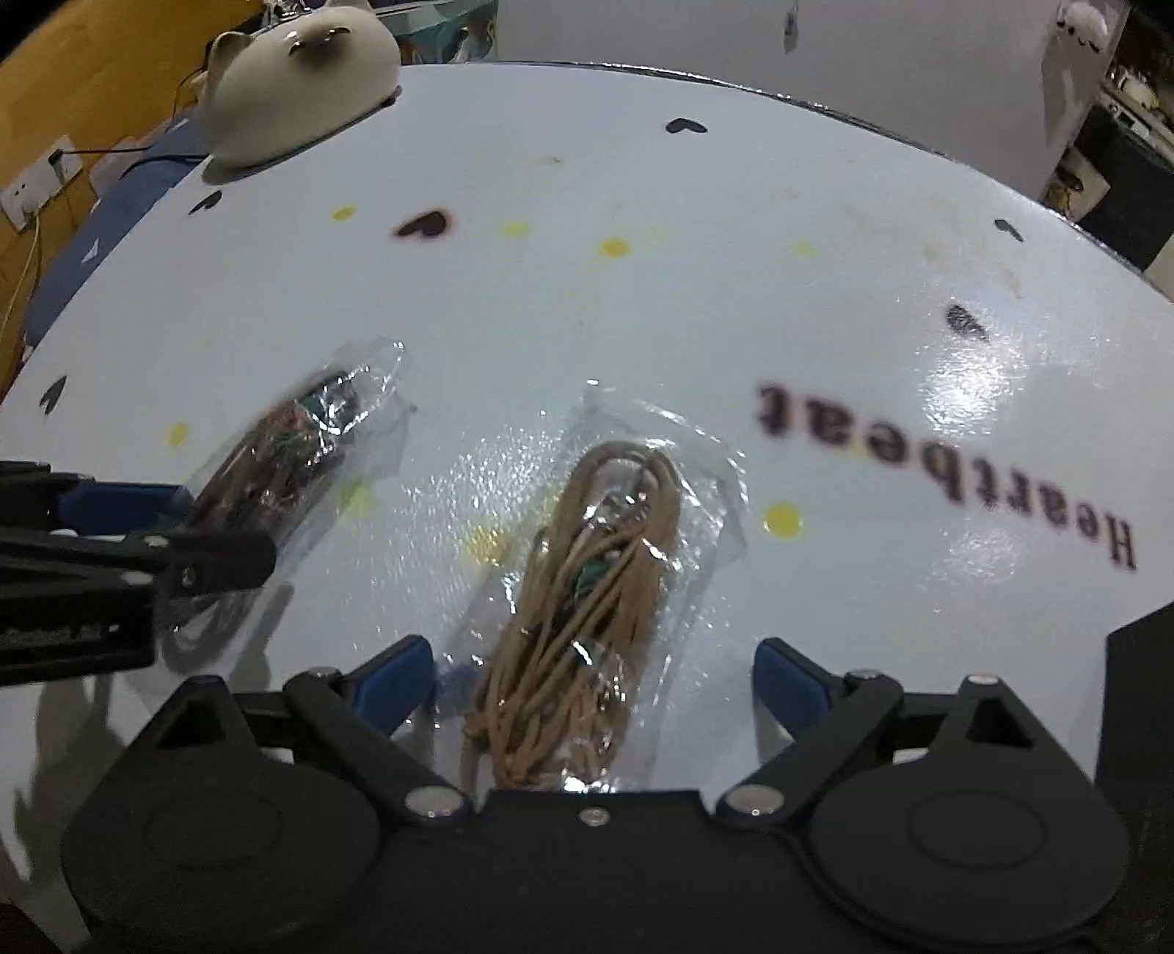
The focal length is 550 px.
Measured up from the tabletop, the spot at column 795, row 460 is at 0.00 m.
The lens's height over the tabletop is 0.16 m.
